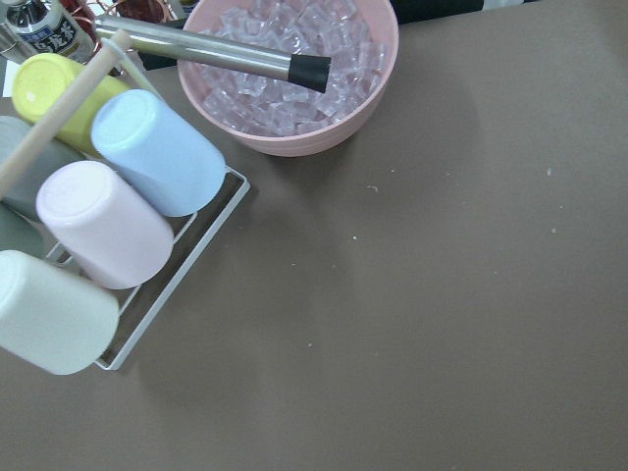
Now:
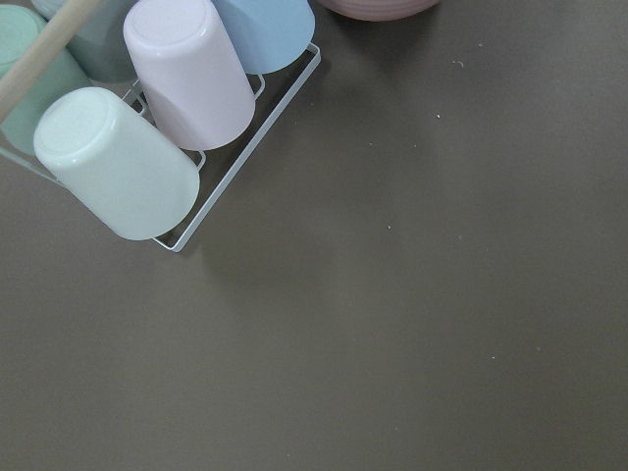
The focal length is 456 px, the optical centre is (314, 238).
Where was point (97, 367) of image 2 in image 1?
out of view
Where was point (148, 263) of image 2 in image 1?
[88, 381]
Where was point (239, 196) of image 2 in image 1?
[173, 316]
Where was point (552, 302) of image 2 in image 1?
[461, 420]
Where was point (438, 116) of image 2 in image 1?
[354, 237]
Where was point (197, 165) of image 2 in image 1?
[137, 286]
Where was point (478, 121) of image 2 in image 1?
[391, 241]
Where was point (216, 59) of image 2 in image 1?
[120, 221]
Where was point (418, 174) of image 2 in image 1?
[336, 293]
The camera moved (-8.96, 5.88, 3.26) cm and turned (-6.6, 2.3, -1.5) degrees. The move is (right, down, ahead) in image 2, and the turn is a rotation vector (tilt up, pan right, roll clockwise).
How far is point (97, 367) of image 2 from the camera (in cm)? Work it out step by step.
Same point in image 1: out of view, so can't triangulate
Estimated depth: about 39.6 cm
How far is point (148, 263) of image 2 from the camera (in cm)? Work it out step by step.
Same point in image 1: (88, 381)
Lens distortion: small
Without the rotation = (88, 381) rotated by (6.6, -2.3, 1.5) degrees = (69, 321)
Parallax in x = 69 - 148 = -79 px
Pixels from centre = 69 - 314 = -245 px
Depth = (focal length * move right - pixels from centre * move ahead) / parallax = (456 * (-8.96) - (-245) * 3.26) / (-79) = (-4085.76 - (-798.7)) / (-79) = -3287.06 / (-79) = 41.6 cm
